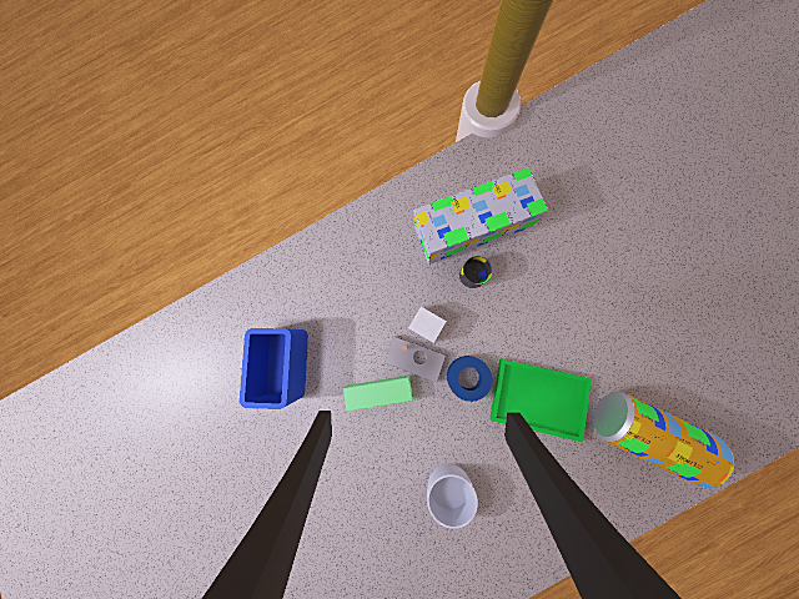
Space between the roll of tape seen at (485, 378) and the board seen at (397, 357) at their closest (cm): 1.0
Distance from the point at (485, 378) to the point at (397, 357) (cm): 12.6
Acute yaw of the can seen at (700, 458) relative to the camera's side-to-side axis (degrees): 26
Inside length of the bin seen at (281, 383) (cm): 9.0
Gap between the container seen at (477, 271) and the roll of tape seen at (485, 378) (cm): 10.1
